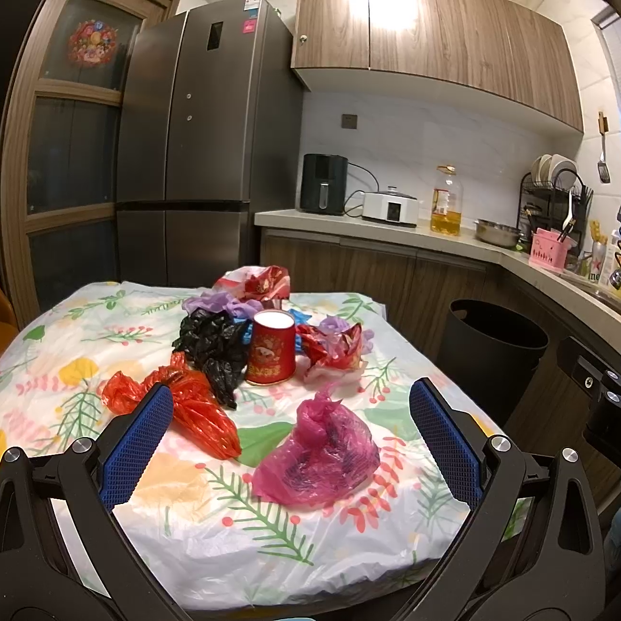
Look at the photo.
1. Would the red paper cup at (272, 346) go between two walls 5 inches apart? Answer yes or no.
yes
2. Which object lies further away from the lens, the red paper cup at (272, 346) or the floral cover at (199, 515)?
the red paper cup
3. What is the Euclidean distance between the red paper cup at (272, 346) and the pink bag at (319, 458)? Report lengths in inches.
about 6.0 inches
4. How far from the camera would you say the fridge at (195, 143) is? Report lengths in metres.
about 0.955 metres
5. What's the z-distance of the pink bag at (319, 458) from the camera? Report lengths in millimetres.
about 237 millimetres
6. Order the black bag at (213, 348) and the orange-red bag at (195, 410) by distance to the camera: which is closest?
the orange-red bag
